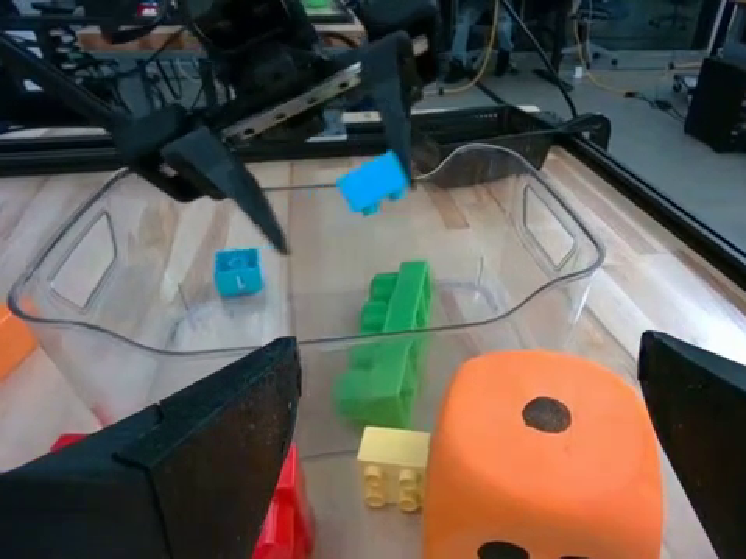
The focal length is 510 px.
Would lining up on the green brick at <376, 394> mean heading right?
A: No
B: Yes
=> A: No
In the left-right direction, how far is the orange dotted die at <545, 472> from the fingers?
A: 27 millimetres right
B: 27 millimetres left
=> A: 27 millimetres right
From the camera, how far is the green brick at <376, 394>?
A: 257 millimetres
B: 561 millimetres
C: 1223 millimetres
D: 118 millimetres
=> A: 257 millimetres
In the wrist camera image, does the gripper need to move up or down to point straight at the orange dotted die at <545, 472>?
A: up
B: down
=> B: down
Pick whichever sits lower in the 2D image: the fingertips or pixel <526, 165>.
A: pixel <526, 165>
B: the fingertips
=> B: the fingertips
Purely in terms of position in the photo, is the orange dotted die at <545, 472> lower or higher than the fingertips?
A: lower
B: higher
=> A: lower
